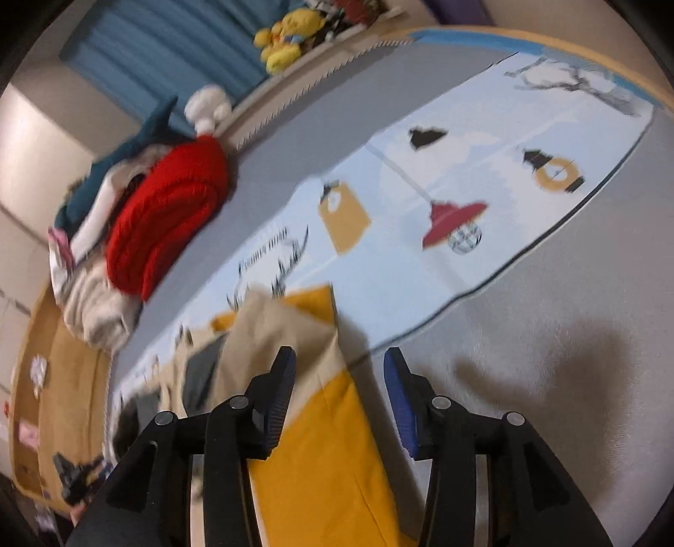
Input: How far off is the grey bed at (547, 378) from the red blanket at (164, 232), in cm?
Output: 89.9 cm.
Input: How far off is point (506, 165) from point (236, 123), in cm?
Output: 106.9 cm.
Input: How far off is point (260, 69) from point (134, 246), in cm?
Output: 128.0 cm.
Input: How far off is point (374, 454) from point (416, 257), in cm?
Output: 18.2 cm.
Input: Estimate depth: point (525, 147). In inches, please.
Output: 8.0 in.
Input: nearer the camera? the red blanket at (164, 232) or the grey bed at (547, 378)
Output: The grey bed.
